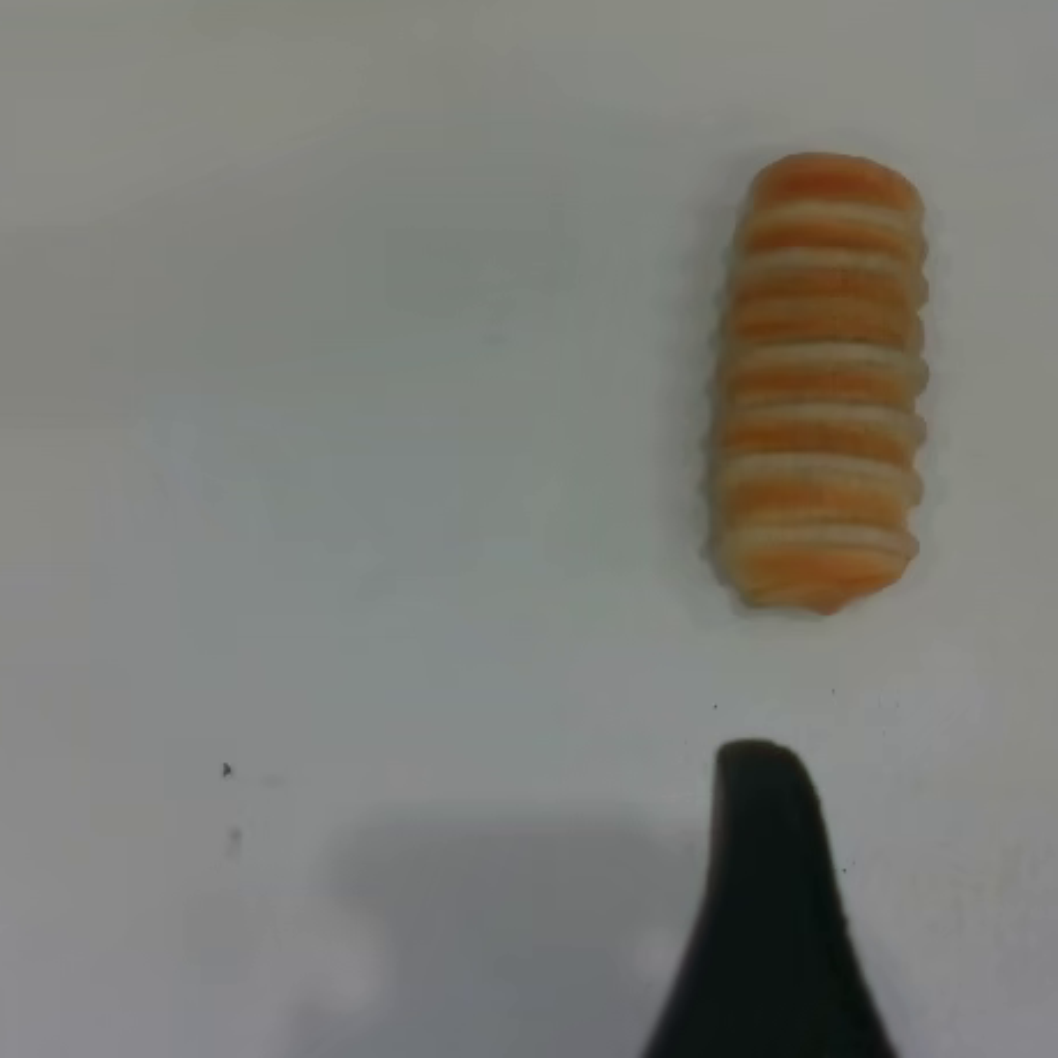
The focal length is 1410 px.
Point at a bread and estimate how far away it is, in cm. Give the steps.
Pixel: (821, 381)
Endpoints: (805, 609), (836, 156)
Size in the image = √((836 − 805)² + (609 − 156)²) = 454 px
Physical size ≈ 14.6 cm
Depth = focal length × physical size / size in the image = 1410 × 14.6 / 454 = 45.3 cm
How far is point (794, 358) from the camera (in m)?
0.432
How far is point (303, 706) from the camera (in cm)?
44.9
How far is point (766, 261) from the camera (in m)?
0.446
